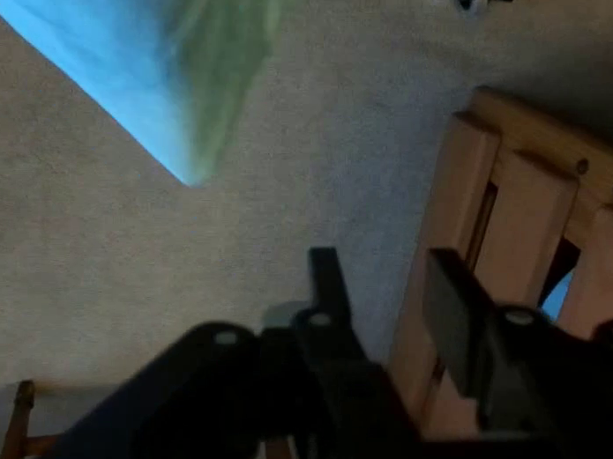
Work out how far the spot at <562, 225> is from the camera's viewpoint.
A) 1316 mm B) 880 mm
B
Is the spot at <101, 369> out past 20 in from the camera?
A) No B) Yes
B
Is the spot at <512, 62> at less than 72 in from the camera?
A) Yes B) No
A
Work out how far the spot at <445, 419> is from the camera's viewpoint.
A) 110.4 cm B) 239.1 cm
A
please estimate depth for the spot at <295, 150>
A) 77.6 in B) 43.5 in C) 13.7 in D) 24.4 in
B
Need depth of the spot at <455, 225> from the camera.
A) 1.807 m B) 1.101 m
B
